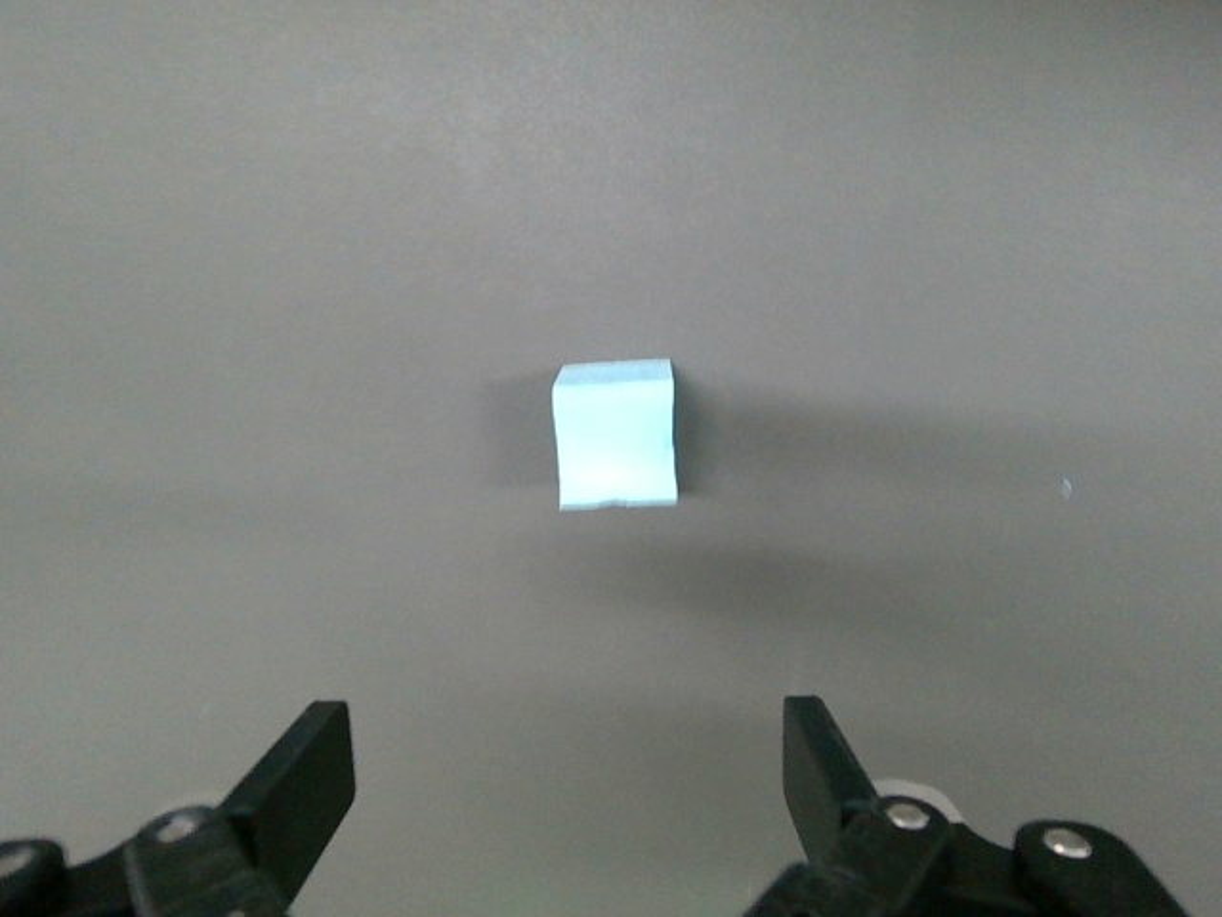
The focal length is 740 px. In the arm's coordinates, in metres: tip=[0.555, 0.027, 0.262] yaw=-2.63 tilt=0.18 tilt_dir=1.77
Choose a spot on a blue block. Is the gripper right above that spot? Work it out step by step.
Blue block: pixel (617, 436)
Where the gripper would land: (621, 473)
Gap right in the image: about -0.002 m
Gap up in the image: about 0.019 m
Image right, in the arm's axes = (cos(yaw), sin(yaw)) = (cos(-2.63), sin(-2.63)) = (-0.872, -0.490)
Image up, in the arm's axes = (-sin(yaw), cos(yaw)) = (0.490, -0.872)
Move = gap right * image right + gap up * image up = -0.002 * (-0.872, -0.490) + 0.019 * (0.490, -0.872) = (0.011, -0.016) m
Target = tip + move = (0.555, 0.027) + (0.011, -0.016) = (0.566, 0.011) m
Length of the move = sqrt(0.011^2 + (-0.016)^2) = 0.019 m
Lined up (within 0.02 m)? 0.019 < 0.02, so yes
